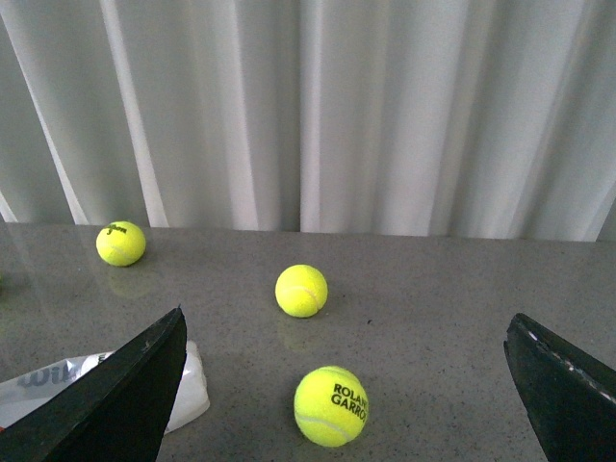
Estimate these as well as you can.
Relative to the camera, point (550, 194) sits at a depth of 67.6 centimetres.
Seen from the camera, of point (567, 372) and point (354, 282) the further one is point (354, 282).
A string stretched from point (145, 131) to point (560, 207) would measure 72.0 centimetres.
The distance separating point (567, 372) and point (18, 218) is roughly 87.3 centimetres.
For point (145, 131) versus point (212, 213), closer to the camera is point (145, 131).
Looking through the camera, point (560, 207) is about 67.9 centimetres away.
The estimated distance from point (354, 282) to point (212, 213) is 31.1 centimetres.
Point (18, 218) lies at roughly 71.2 centimetres from the camera.
